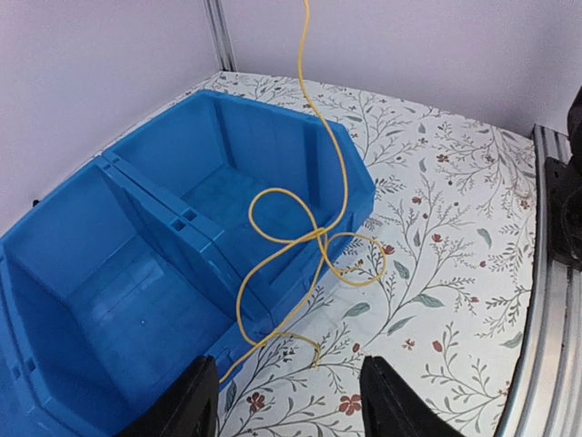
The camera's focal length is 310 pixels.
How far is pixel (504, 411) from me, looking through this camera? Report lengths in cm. around 17.3 centimeters
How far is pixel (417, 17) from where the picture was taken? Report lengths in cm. around 43.5 centimeters
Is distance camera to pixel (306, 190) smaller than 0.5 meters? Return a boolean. true
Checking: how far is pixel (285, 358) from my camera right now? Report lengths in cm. around 23.9 centimeters
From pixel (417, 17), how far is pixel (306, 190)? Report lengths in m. around 0.391 meters
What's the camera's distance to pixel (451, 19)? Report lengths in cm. around 40.3 centimeters
